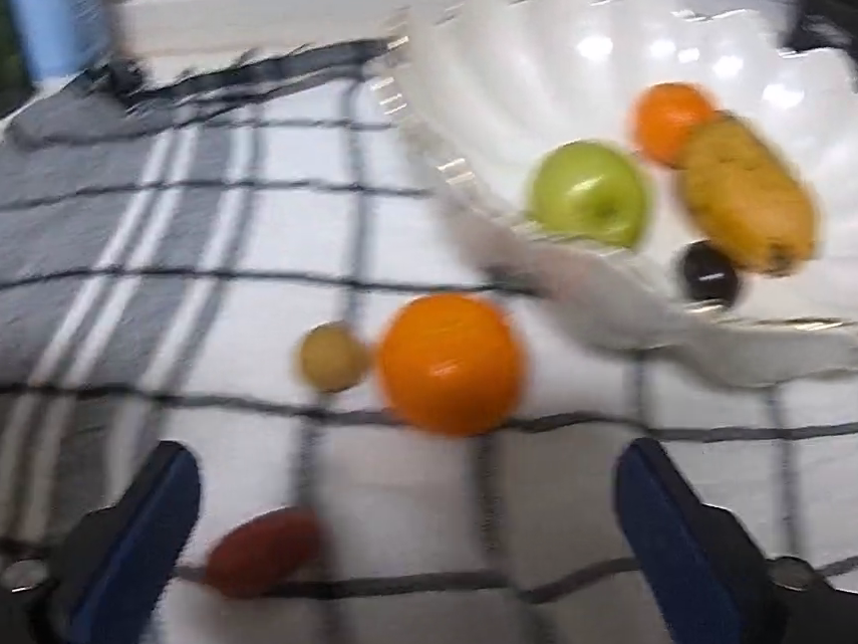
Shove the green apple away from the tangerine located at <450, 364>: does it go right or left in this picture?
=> right
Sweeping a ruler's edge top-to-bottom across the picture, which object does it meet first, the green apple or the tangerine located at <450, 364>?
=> the green apple
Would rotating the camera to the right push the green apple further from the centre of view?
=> no
